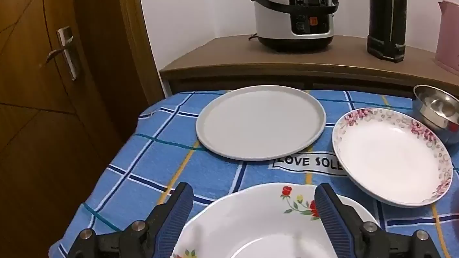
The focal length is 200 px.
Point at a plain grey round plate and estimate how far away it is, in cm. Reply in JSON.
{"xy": [260, 121], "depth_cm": 30.8}
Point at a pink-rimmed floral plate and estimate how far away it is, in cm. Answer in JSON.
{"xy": [390, 156], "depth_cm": 21.6}
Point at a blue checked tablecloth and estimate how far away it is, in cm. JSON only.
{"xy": [146, 168], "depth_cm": 24.5}
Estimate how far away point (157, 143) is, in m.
0.29
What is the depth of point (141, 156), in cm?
26.7
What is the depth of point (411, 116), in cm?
27.7
